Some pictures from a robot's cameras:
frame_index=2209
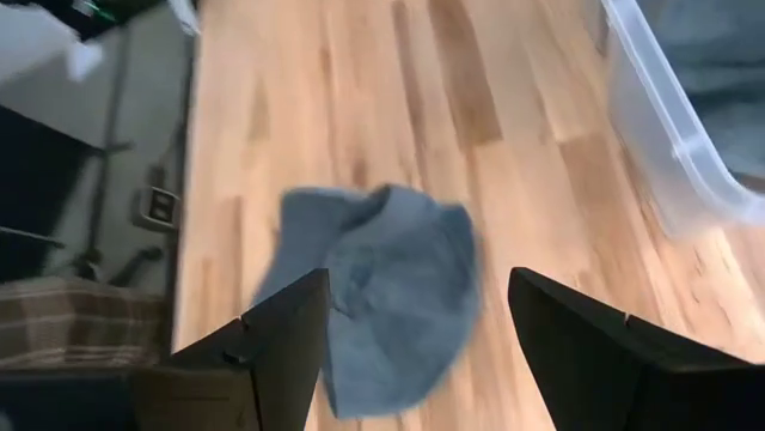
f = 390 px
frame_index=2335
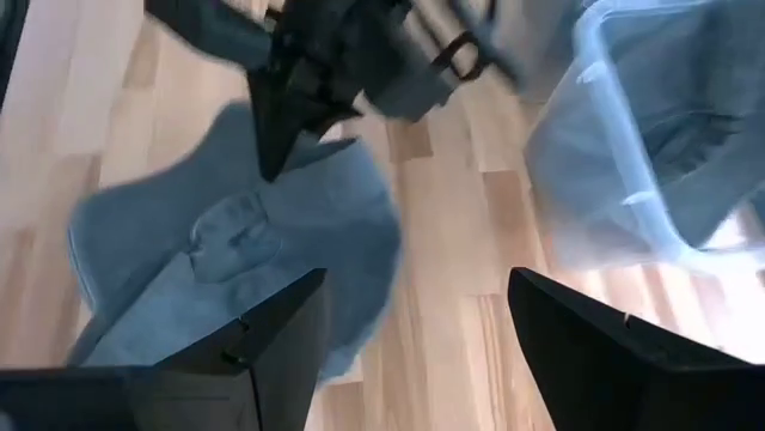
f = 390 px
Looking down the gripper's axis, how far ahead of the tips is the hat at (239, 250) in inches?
7.4 in
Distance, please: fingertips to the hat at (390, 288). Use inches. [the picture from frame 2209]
10.2 in
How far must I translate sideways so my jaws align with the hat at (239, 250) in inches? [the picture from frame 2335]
left by 5.2 in
